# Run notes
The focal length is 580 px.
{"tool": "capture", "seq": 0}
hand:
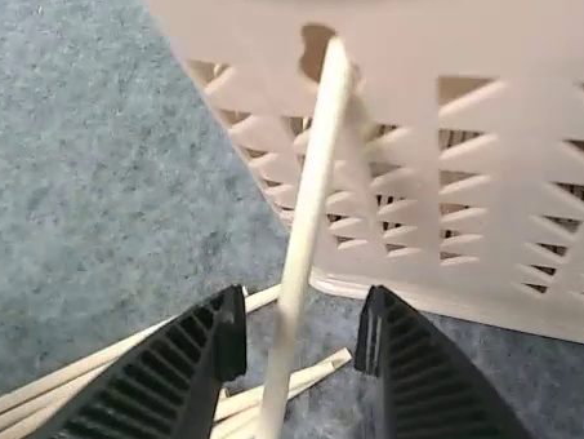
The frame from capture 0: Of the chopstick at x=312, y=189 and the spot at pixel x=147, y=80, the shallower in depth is the chopstick at x=312, y=189.
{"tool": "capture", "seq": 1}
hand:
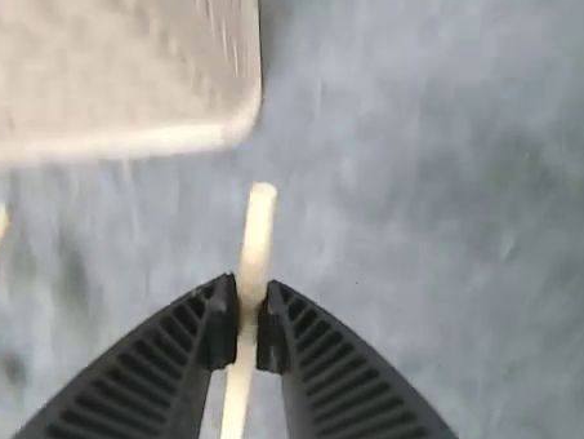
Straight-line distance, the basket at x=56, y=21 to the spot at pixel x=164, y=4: 3.0 centimeters.
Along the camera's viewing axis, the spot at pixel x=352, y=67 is 24.7 centimeters out.
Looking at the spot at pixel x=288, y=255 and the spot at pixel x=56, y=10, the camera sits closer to the spot at pixel x=56, y=10.
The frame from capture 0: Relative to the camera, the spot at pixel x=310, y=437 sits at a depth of 20.0 centimeters.
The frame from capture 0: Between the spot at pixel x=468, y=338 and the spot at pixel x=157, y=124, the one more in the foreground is the spot at pixel x=468, y=338.
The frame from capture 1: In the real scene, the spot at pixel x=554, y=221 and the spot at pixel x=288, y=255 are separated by 10.5 centimeters, point to point.
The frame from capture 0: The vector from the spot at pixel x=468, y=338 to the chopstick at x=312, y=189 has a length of 11.0 centimeters.
